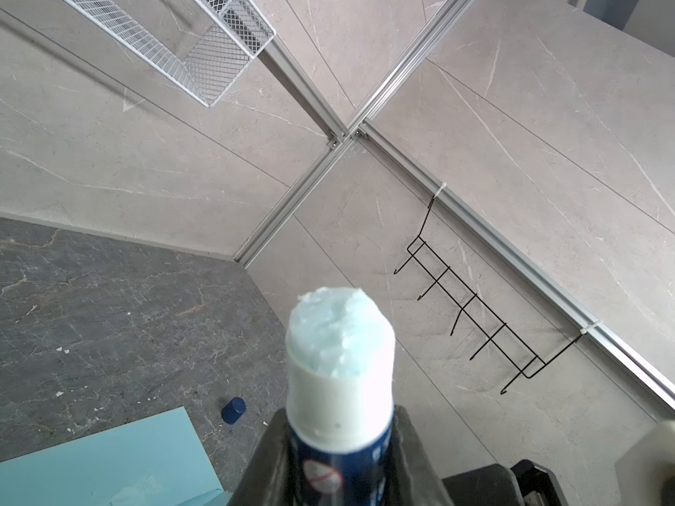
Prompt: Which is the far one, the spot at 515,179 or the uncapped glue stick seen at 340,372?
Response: spot at 515,179

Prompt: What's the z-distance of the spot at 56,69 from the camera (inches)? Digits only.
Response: 16.0

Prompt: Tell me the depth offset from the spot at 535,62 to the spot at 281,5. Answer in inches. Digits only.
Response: -7.0

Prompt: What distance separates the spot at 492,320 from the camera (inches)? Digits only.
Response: 26.8

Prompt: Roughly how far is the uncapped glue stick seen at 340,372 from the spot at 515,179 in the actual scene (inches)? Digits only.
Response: 29.8

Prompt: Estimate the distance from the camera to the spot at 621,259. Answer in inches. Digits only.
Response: 23.9

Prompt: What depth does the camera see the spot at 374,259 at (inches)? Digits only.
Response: 31.5

